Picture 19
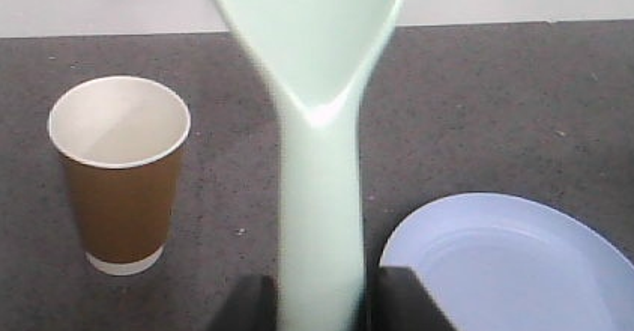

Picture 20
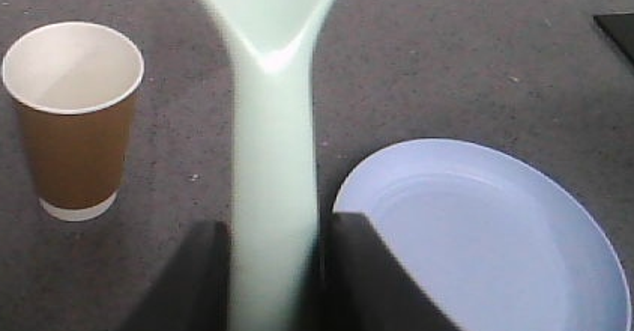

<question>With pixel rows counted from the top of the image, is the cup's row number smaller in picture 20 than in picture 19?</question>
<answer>yes</answer>
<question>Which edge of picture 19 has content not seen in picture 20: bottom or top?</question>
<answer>top</answer>
